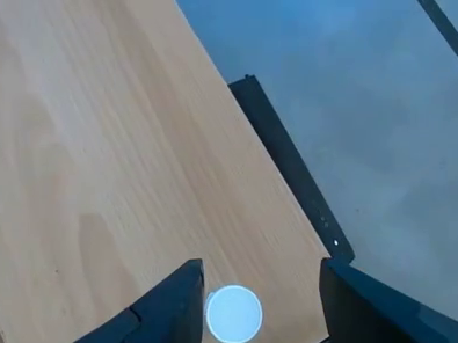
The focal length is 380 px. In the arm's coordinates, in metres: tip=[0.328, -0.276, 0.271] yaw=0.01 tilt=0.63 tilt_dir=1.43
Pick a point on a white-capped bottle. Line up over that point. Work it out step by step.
White-capped bottle: pixel (233, 313)
Spot straight below the gripper: (241, 286)
Error right in the picture ≈ -0.004 m
Error up in the picture ≈ -0.013 m
Picture right, in the arm's axes = (cos(yaw), sin(yaw)) = (cos(0.01), sin(0.01)) = (1.000, 0.010)
Picture up, in the arm's axes = (-sin(yaw), cos(yaw)) = (-0.010, 1.000)
Move = error right × picture right + error up × picture up = -0.004 × (1.000, 0.010) + (-0.013) × (-0.010, 1.000) = (-0.004, -0.013) m
New position = tip + move = (0.328, -0.276) + (-0.004, -0.013) = (0.324, -0.289) m
Length of the move = √((-0.004)² + (-0.013)²) = 0.014 m
Lined up before moving (within 0.02 m)? 0.014 < 0.02, so yes
